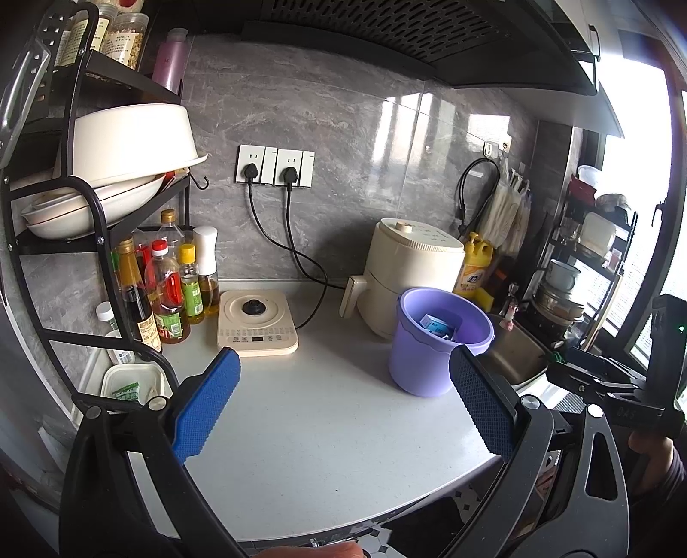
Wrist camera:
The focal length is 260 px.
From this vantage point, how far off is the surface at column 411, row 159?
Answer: 648 millimeters
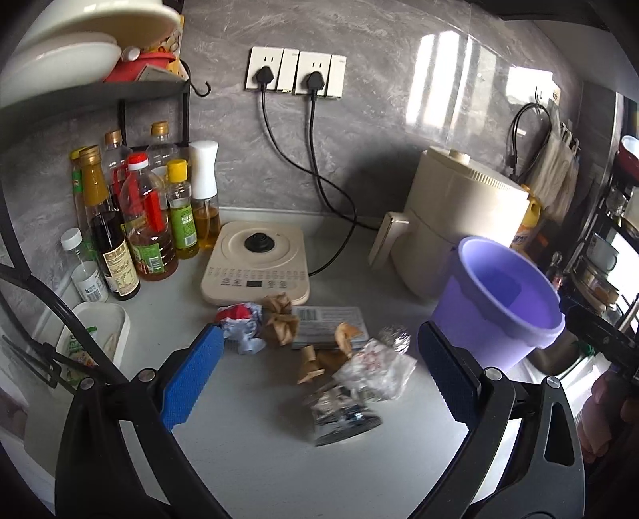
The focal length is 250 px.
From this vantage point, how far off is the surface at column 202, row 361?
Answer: 84 millimeters
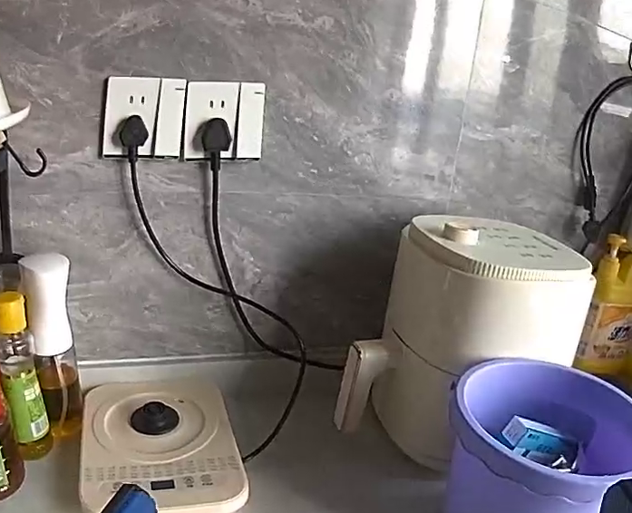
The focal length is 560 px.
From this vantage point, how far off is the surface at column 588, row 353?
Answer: 804 millimeters
